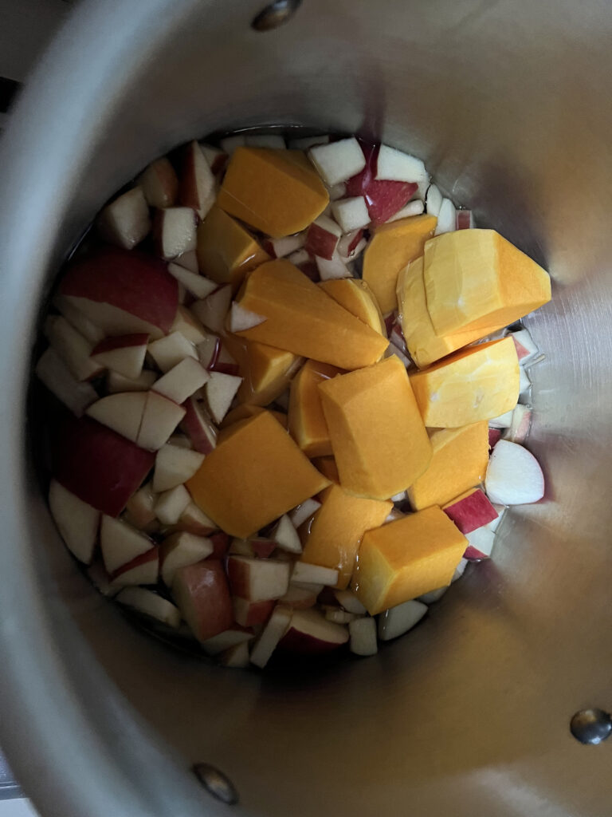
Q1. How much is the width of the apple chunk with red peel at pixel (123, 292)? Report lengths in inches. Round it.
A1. About 2 inches across.

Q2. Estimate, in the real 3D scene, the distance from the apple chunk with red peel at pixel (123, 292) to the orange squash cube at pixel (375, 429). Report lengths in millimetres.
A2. I'd say 132 millimetres.

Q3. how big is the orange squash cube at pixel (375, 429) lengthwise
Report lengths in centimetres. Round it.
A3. Estimated 6 centimetres.

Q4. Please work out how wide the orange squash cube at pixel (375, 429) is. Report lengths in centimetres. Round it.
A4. It's about 4 centimetres across.

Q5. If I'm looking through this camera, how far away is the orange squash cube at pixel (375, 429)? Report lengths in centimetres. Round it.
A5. 43 centimetres from the camera.

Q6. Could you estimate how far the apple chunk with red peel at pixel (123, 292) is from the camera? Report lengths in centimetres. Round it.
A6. Looks like 39 centimetres.

